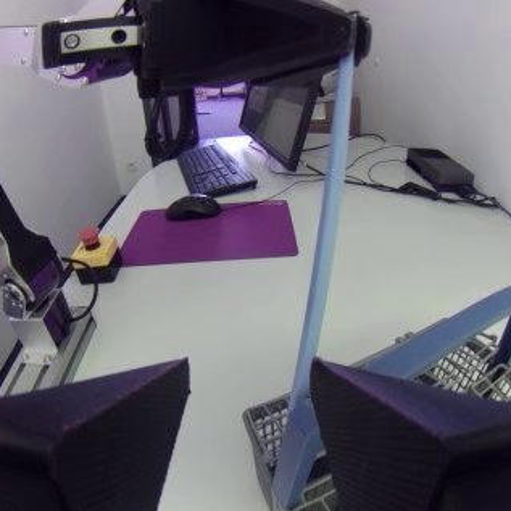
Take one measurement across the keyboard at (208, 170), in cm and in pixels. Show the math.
True span ≈ 16.3 cm
Edge pixels: (185, 177), (239, 163)
Span in pixels = √((239 - 185)² + (177 - 163)²) = 56 px
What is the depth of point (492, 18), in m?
0.628
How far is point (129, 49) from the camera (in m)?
0.130
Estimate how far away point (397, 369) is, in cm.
15.8
